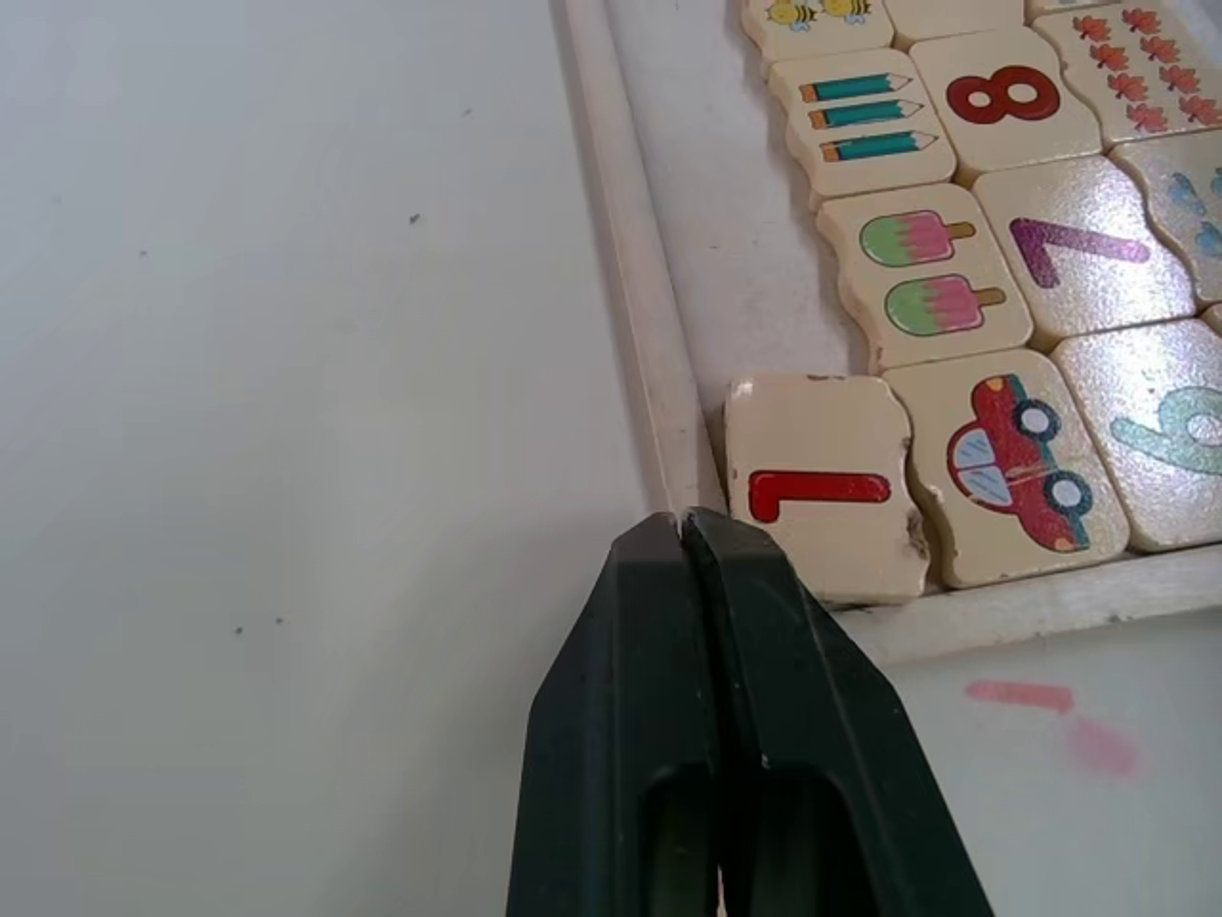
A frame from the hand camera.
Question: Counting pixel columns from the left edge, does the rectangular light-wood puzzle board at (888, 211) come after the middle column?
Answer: yes

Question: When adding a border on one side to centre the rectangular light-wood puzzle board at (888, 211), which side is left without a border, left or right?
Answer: left

